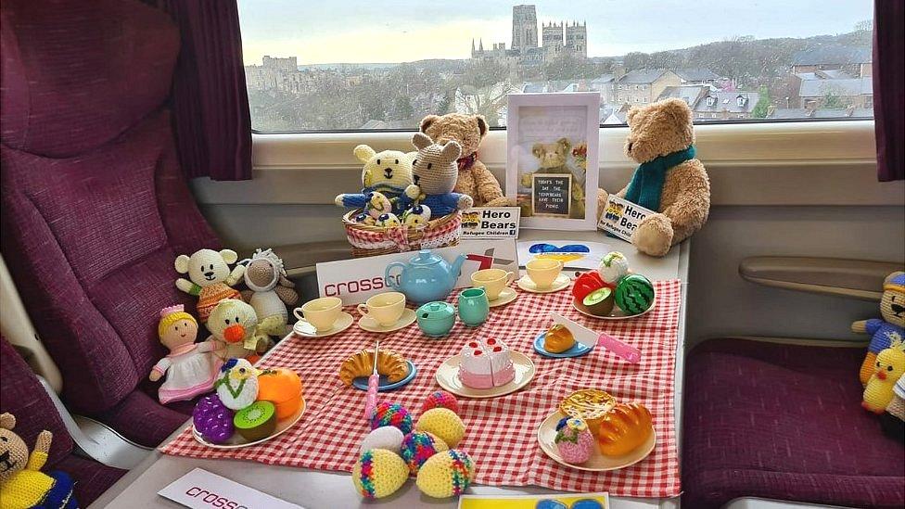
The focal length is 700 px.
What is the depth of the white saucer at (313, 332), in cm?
142.6
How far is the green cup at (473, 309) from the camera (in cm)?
136.5
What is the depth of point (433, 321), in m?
1.330
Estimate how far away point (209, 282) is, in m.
1.865
